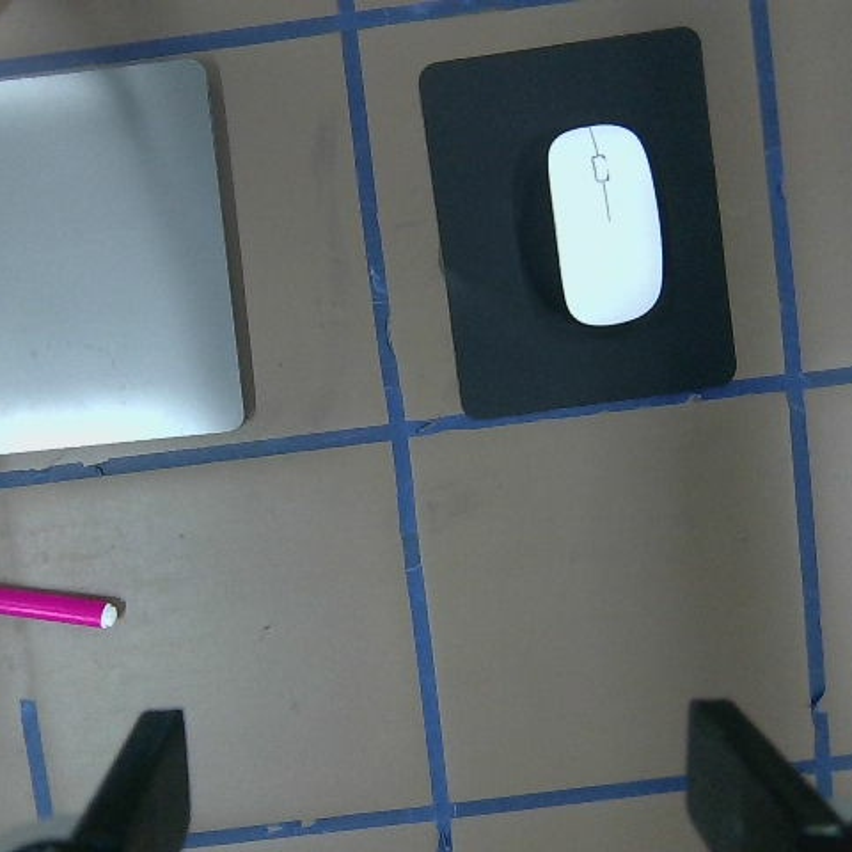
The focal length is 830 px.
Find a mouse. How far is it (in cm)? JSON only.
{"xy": [604, 226], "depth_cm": 46.3}
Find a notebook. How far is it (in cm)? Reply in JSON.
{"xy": [15, 267], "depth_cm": 48.5}
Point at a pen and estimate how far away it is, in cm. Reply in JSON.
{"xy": [2, 602], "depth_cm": 49.7}
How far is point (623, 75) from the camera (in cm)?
48.1
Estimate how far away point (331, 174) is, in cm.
48.5
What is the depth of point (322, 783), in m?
0.515
